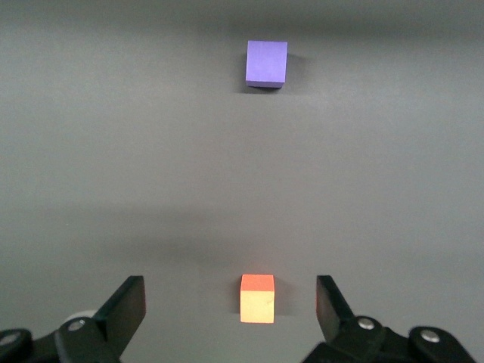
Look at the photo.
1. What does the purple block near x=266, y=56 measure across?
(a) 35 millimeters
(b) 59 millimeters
(b)
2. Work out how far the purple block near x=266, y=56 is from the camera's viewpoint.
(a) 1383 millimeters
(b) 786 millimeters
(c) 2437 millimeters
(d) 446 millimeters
(d)
